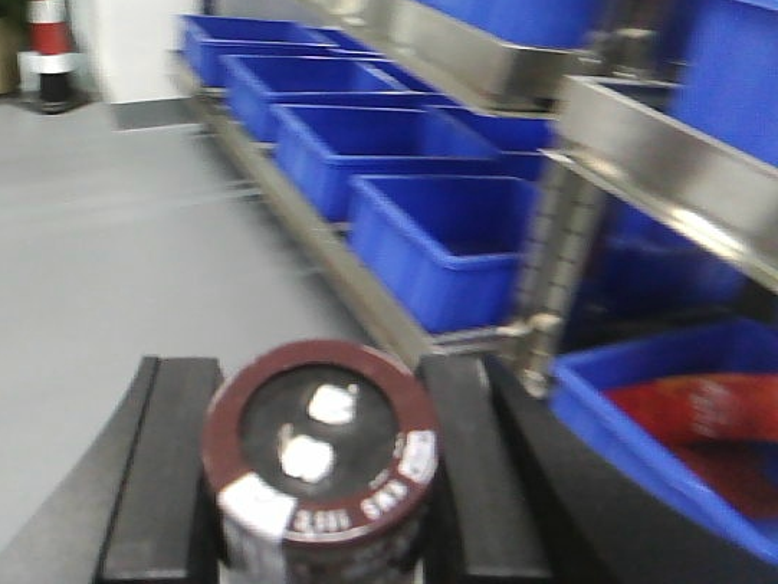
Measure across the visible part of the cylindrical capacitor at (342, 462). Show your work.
Physical span ≈ 3.1 cm
Endpoints: (203, 462), (436, 462)
Span in the image = 436 - 203 = 233 px
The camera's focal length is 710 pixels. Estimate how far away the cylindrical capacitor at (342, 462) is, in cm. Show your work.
Depth = focal length · physical span / span in the image = 710 · 3.1 / 233 = 9.4 cm
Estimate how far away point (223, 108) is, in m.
2.06
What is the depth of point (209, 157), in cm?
264.4
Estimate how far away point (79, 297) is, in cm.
189.2
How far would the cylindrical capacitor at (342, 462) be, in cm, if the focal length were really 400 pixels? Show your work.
Depth = focal length · physical span / span in the image = 400 · 3.1 / 233 = 5.3 cm
